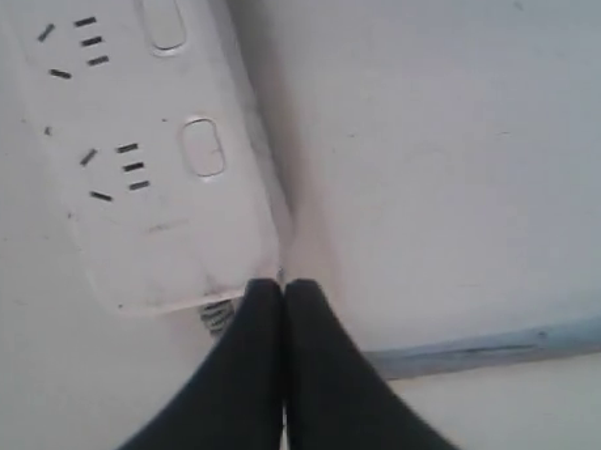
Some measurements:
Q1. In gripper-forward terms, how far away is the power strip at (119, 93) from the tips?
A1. 4.1 in

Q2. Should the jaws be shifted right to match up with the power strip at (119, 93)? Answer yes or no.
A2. No

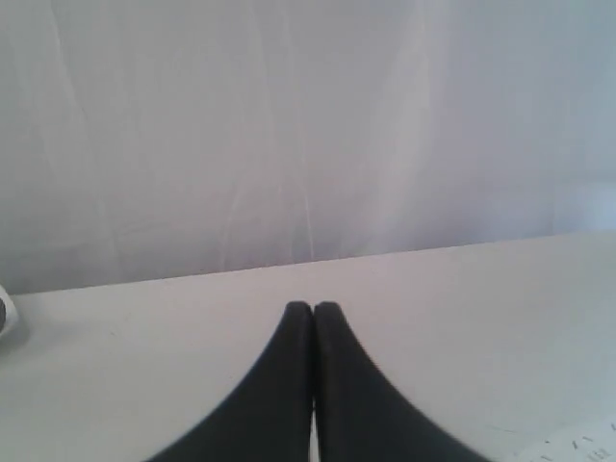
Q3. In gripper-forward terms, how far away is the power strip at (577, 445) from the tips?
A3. 7.0 in

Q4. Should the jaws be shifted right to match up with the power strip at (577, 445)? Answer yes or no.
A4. Yes

